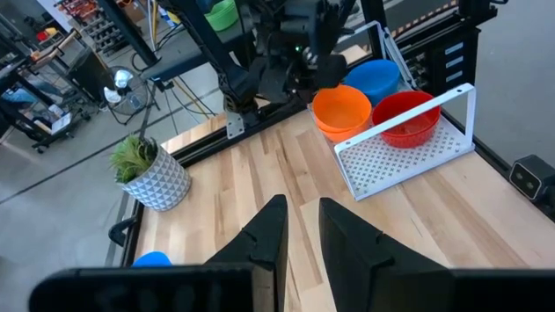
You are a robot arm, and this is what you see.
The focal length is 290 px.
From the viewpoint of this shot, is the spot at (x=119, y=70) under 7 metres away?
Yes

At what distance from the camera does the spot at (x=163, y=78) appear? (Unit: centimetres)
103.5 centimetres

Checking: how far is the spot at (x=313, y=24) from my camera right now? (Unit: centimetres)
37.8 centimetres

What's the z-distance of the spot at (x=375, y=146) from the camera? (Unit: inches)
22.4 inches

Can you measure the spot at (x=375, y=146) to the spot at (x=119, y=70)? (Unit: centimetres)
322.3 centimetres

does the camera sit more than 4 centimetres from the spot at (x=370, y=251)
Yes

